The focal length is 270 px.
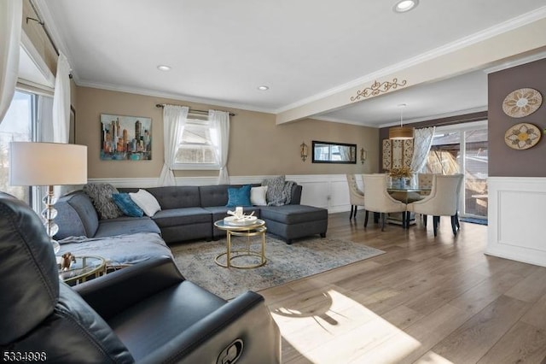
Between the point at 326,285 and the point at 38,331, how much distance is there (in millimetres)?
2285

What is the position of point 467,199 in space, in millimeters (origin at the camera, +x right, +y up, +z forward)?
(4320, -389, 6020)

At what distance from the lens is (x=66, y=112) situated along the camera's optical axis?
277cm

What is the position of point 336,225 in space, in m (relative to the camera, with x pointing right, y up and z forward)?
(1.22, -0.83, 5.21)

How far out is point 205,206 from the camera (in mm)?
4668

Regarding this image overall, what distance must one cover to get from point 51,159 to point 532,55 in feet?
13.8

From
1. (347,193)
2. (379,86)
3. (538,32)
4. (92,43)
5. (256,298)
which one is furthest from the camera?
(347,193)

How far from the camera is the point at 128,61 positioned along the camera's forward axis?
10.8 feet

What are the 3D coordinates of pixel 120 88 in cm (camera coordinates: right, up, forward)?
(-240, 147, 426)

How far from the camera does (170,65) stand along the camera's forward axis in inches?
134

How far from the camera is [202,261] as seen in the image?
10.5 feet

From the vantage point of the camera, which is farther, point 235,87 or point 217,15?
point 235,87

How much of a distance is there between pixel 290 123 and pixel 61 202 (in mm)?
4437

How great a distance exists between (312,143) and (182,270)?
441cm

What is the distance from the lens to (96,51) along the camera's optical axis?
301cm

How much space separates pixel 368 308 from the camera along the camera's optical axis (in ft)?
6.93

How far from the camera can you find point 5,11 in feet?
4.31

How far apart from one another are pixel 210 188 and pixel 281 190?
1.26 metres

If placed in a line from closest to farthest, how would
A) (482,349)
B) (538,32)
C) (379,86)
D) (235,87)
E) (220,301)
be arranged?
(220,301)
(482,349)
(538,32)
(379,86)
(235,87)

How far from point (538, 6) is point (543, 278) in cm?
245

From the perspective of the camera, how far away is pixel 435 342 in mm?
1683

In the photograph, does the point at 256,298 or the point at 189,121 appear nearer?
the point at 256,298

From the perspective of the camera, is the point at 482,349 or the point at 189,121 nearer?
the point at 482,349
